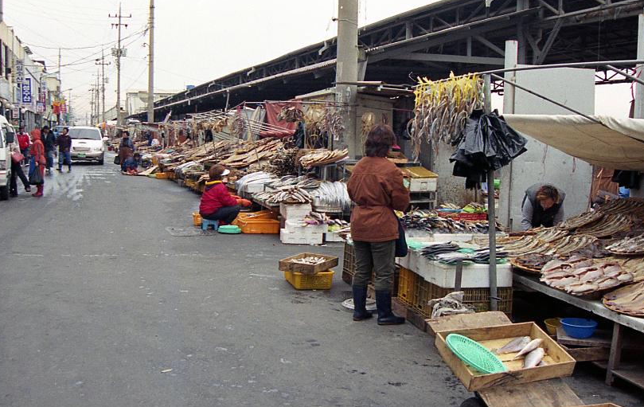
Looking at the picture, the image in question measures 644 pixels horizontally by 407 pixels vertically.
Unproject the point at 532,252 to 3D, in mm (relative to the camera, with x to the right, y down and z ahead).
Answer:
(2375, 555, 7143)

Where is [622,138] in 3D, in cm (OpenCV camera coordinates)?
(304, -65, 638)

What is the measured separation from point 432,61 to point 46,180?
608 inches

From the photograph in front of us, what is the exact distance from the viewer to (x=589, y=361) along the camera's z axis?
18.4 ft

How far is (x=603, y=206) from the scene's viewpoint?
8056mm

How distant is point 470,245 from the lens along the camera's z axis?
7.57 m

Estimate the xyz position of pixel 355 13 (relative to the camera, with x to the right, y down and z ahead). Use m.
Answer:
(0.82, -4.64, 15.67)

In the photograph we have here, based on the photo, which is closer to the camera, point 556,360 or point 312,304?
point 556,360

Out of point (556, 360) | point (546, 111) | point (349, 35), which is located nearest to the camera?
point (556, 360)

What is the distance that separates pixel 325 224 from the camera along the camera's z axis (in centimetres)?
1266

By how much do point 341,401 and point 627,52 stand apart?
1943 cm

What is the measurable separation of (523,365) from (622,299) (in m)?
1.66

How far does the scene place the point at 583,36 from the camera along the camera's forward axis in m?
19.0

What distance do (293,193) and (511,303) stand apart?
6.93 metres

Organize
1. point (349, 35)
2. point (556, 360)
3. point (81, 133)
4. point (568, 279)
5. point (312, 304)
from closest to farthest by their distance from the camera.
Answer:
point (556, 360)
point (568, 279)
point (312, 304)
point (349, 35)
point (81, 133)

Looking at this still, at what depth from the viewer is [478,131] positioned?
637 cm

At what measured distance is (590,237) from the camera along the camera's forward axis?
719cm

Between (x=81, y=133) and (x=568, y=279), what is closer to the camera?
(x=568, y=279)

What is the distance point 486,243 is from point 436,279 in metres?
1.65

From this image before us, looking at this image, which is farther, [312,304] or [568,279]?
[312,304]

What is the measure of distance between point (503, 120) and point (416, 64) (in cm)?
1753

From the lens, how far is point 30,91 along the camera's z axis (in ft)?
176

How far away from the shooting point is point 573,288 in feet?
19.2
